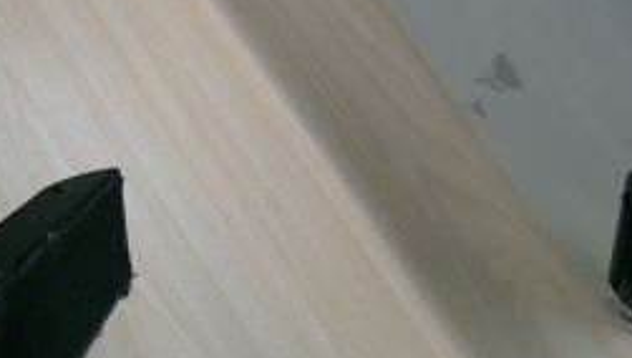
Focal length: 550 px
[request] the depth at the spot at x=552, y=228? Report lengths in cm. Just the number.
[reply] 29.7
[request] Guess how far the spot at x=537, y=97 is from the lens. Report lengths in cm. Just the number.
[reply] 22.8
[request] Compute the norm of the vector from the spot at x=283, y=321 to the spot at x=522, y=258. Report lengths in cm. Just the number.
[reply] 14.0
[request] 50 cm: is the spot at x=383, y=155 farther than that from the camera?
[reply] Nope
